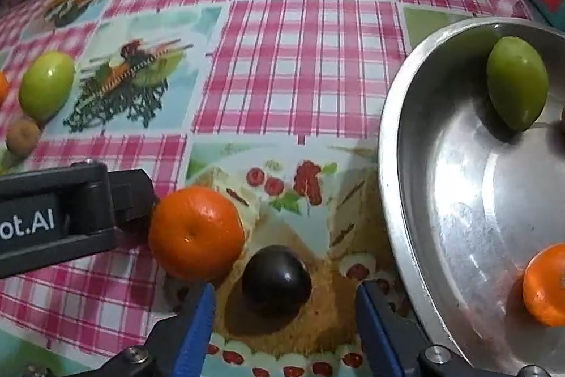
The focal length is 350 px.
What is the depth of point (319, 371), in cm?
13.1
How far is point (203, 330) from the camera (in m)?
0.10
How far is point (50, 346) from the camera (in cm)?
14.2
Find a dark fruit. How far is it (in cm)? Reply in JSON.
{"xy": [275, 276], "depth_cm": 12.8}
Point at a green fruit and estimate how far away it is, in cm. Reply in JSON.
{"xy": [517, 75], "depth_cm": 14.4}
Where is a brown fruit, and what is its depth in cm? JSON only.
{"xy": [24, 134], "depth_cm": 18.4}
